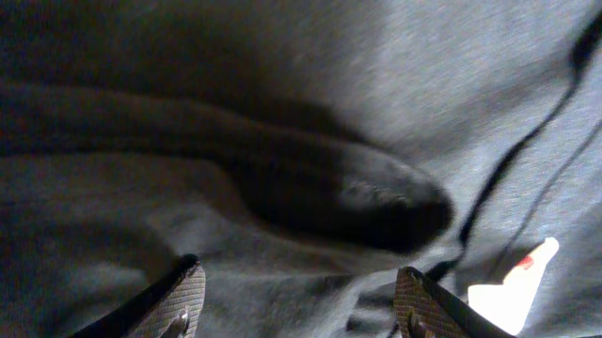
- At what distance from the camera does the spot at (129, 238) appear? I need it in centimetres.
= 8.7
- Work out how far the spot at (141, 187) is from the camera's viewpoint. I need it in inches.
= 3.1
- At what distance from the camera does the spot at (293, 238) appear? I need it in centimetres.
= 9.5
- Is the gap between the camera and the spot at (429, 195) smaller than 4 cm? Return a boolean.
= False
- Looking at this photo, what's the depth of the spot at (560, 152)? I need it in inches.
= 3.9
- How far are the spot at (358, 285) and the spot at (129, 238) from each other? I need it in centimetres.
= 7.7
